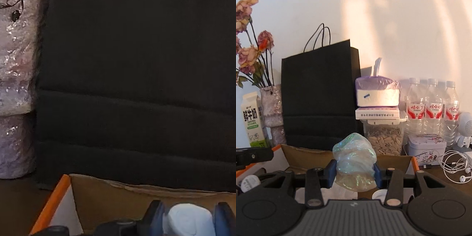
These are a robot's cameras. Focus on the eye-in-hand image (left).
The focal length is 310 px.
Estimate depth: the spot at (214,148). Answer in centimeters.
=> 36.6 centimeters
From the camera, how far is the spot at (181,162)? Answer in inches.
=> 14.9 inches
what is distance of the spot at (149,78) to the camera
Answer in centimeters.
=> 35.6 centimeters
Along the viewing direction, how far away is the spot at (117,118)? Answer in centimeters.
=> 37.4 centimeters
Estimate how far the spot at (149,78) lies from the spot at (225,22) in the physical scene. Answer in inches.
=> 4.3 inches
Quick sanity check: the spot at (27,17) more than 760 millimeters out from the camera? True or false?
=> False
